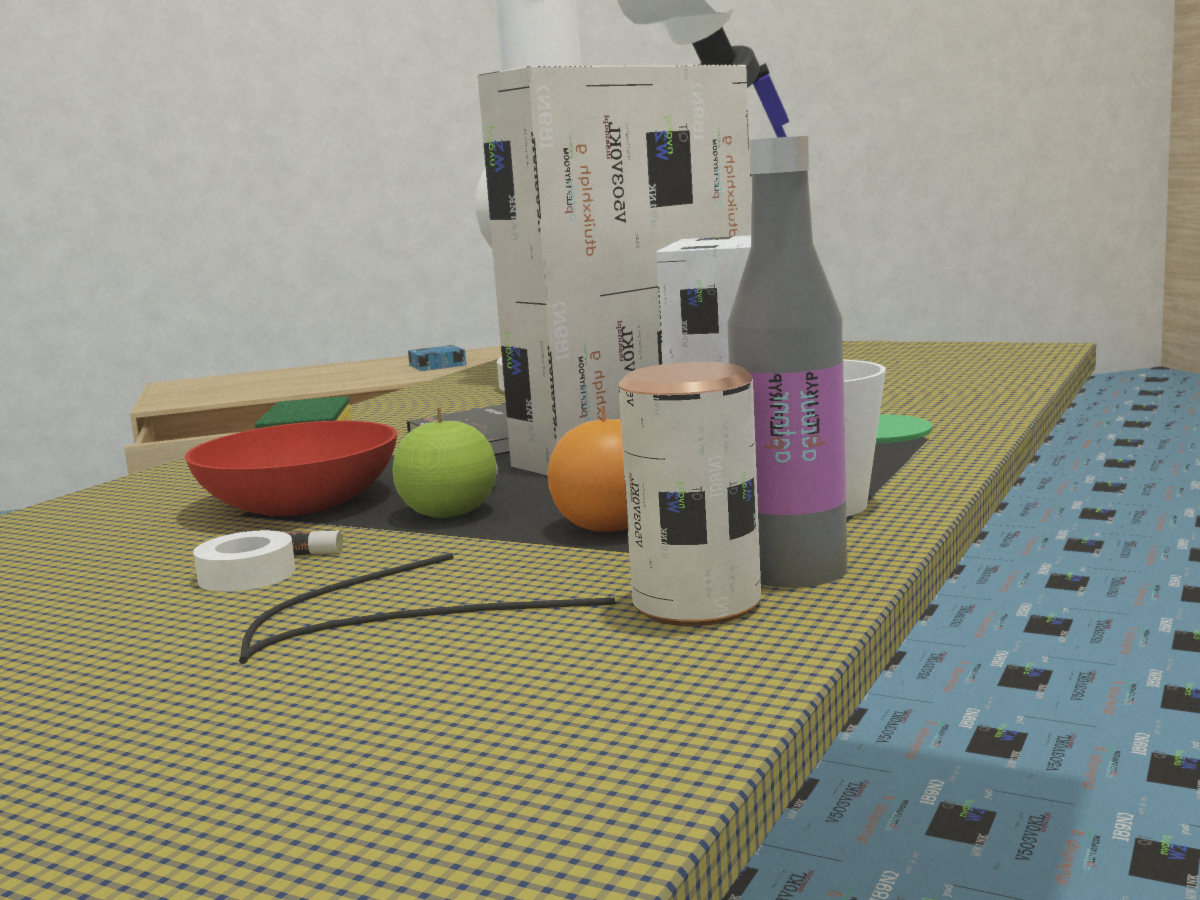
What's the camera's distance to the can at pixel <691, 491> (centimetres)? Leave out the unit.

58.4

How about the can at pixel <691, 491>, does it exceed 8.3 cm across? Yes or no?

No.

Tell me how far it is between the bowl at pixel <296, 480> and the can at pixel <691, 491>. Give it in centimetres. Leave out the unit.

33.3

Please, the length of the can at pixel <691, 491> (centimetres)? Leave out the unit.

12.9

